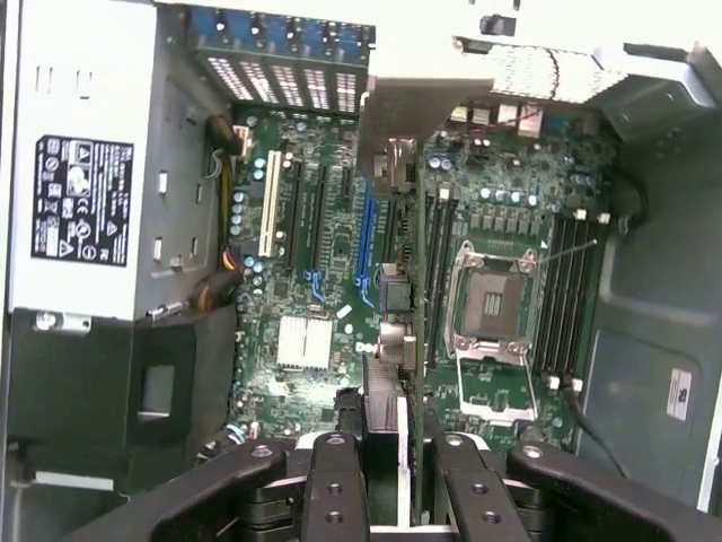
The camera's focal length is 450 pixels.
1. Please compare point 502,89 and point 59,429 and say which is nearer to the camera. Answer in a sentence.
Of point 502,89 and point 59,429, the camera is closer to point 59,429.
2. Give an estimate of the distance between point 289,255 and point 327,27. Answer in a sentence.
The distance from point 289,255 to point 327,27 is 17.8 cm.
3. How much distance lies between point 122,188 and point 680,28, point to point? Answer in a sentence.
Measured point to point, point 122,188 and point 680,28 are 31.2 cm apart.
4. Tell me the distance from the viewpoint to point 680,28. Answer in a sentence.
In this image, the depth of point 680,28 is roughly 24.0 cm.
